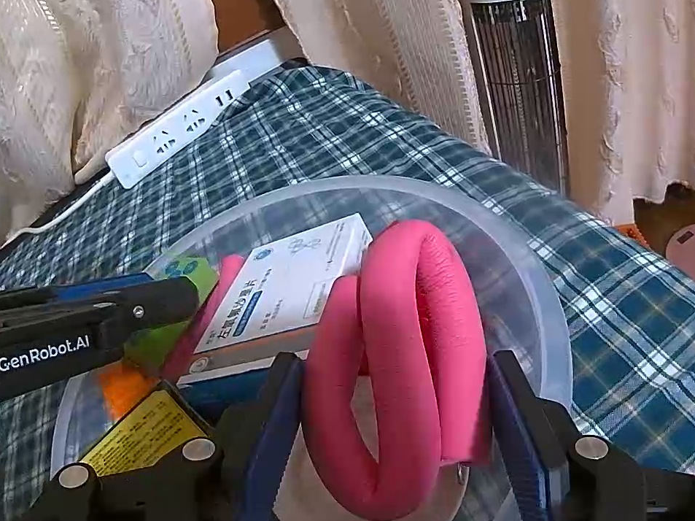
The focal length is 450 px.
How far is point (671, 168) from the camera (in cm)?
103.6
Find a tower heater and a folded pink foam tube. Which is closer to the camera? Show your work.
Tower heater: at (513, 46), depth ≈ 53.0 cm
Folded pink foam tube: at (397, 374), depth ≈ 10.0 cm
Comparison: 10.0 < 53.0
Closer to the camera: folded pink foam tube
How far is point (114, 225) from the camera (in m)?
0.37
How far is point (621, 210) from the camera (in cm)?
94.9
